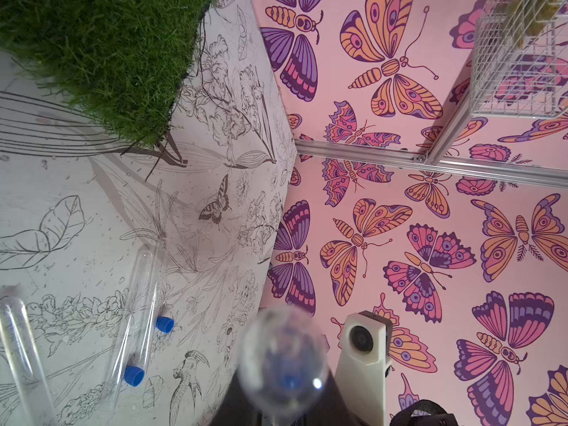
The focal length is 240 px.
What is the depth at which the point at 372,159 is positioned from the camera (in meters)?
0.739

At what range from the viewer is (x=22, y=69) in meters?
0.150

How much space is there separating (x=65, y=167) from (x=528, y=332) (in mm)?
874

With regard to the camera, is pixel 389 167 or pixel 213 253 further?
pixel 389 167

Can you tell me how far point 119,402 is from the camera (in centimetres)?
27.0

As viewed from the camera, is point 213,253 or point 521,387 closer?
point 213,253

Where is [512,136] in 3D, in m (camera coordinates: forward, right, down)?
(0.555, 0.536, -0.169)

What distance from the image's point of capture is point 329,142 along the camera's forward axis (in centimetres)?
76.7

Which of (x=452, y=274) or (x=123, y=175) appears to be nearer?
(x=123, y=175)

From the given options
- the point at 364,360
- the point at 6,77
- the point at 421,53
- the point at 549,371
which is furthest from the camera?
the point at 549,371

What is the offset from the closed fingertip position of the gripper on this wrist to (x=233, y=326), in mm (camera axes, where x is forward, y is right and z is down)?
(441, -112, 187)

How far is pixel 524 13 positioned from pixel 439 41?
0.675 feet

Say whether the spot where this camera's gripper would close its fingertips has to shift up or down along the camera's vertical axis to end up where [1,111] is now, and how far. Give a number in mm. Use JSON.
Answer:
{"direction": "up", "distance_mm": 107}

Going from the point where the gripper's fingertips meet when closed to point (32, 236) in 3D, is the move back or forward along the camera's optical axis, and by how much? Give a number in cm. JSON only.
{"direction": "forward", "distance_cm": 7.5}

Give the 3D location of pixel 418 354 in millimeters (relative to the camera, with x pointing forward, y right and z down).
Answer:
(595, 333, 328)

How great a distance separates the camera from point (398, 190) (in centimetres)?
70.9

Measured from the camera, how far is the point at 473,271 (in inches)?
24.10

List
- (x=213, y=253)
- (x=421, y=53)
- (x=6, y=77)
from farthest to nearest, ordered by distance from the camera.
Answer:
(x=421, y=53) → (x=213, y=253) → (x=6, y=77)

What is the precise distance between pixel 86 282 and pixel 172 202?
115 millimetres

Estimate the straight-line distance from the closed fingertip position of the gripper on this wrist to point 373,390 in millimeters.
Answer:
167

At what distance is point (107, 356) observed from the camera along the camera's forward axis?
0.807 ft

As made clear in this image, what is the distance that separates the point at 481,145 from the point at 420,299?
1.323ft

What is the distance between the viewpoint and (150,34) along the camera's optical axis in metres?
0.189

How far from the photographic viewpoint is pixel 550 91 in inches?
17.05

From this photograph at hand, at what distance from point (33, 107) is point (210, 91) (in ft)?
0.663

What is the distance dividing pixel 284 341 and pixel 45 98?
0.219m

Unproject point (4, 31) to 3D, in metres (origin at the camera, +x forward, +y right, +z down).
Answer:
(0.126, -0.149, -0.091)
